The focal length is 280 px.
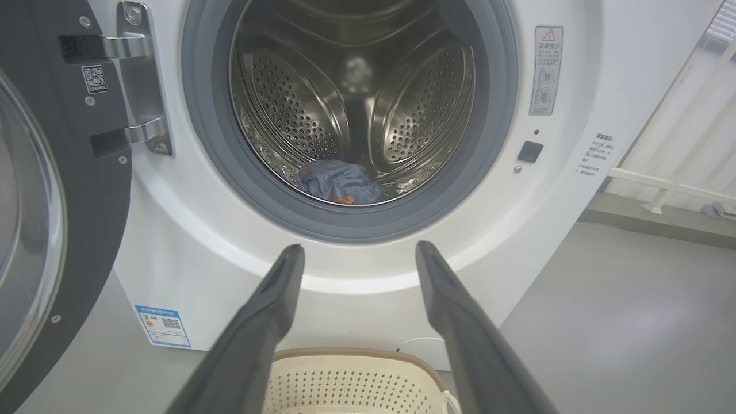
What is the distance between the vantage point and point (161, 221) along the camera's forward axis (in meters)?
0.311

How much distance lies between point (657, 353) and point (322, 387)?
83.3 cm

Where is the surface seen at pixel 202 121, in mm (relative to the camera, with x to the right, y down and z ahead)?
(-164, -79, 269)

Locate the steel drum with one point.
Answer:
[322,98]

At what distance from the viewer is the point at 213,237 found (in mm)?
338

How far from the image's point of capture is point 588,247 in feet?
3.372

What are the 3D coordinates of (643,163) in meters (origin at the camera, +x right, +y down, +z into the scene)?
(1.266, -0.182, 1.247)

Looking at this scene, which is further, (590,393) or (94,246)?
(590,393)

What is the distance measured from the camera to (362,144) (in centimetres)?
58.1

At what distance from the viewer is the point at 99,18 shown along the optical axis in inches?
8.08

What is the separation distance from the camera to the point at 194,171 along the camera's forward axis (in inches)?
11.78

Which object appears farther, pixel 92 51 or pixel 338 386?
pixel 338 386

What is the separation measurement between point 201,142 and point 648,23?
0.424 meters

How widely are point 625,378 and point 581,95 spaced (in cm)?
69.0

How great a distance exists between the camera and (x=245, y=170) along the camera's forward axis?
0.312 metres

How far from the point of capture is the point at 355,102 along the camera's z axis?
1.834 feet

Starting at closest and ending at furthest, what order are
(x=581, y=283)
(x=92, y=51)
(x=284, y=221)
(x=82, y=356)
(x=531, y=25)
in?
(x=92, y=51) < (x=531, y=25) < (x=284, y=221) < (x=82, y=356) < (x=581, y=283)

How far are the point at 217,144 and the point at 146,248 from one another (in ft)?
0.561
